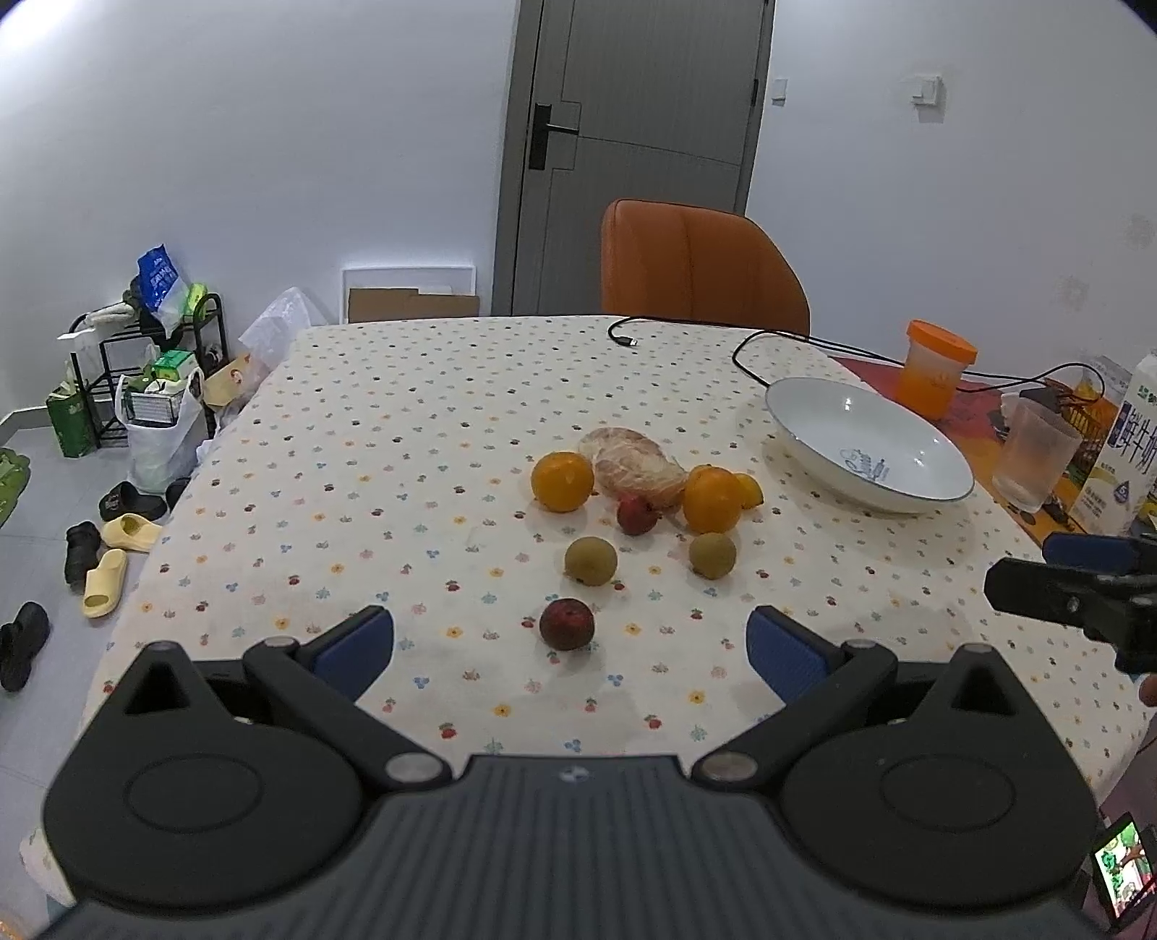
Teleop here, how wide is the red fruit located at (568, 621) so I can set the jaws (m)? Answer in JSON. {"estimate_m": 0.026}
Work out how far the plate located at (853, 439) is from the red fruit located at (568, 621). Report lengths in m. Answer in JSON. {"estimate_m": 0.370}
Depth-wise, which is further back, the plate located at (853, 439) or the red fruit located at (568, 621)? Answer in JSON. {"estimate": "plate"}
